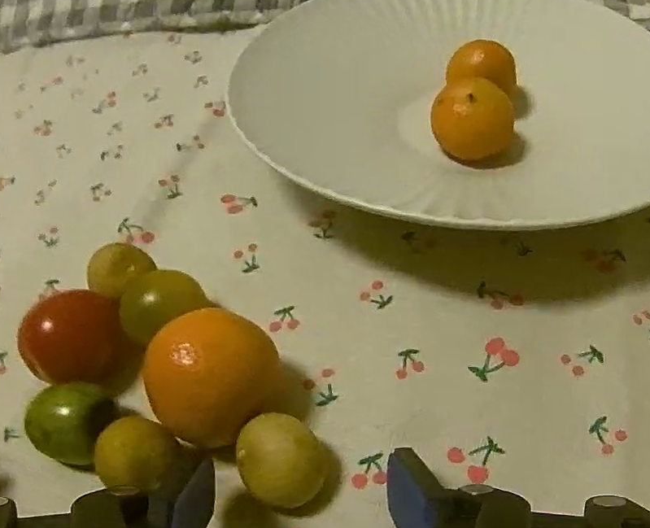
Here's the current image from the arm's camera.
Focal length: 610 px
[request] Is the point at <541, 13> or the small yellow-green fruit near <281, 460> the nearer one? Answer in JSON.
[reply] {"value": "small yellow-green fruit near <281, 460>"}
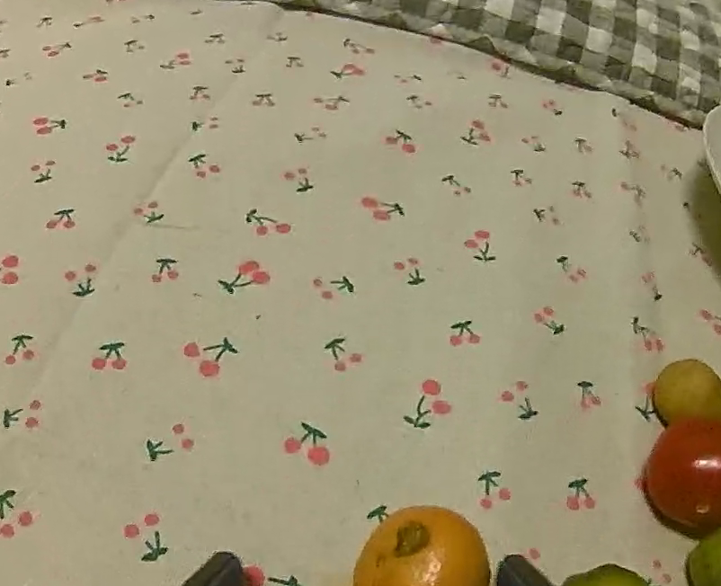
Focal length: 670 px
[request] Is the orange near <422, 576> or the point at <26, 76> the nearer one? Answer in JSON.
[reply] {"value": "orange near <422, 576>"}
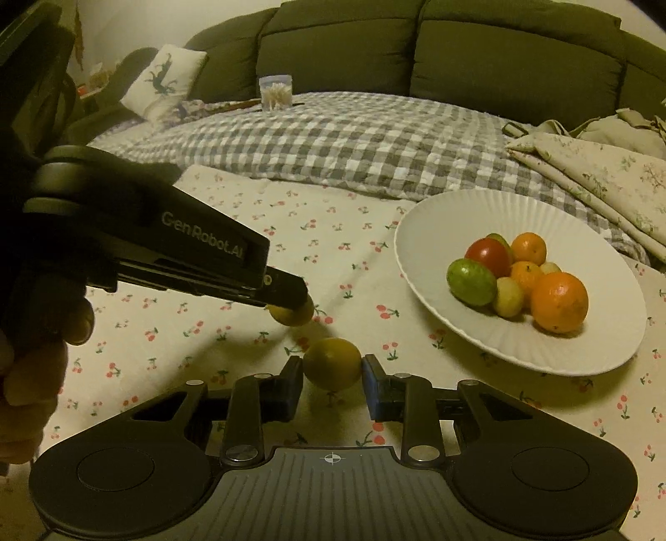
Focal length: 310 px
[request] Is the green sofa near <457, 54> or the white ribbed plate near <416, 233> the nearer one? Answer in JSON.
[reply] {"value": "white ribbed plate"}
